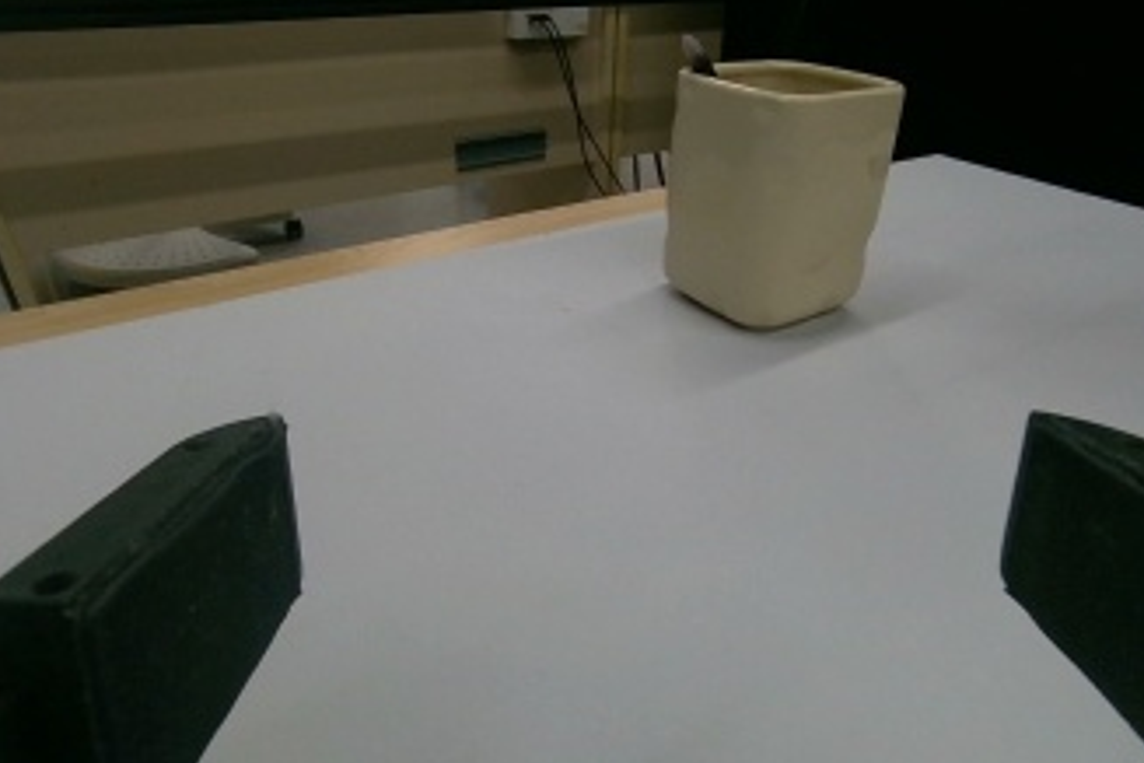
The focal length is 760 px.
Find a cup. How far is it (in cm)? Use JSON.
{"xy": [785, 124], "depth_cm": 30.4}
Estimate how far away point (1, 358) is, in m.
0.326
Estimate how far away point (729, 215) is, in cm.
33.8
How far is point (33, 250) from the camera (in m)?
1.204
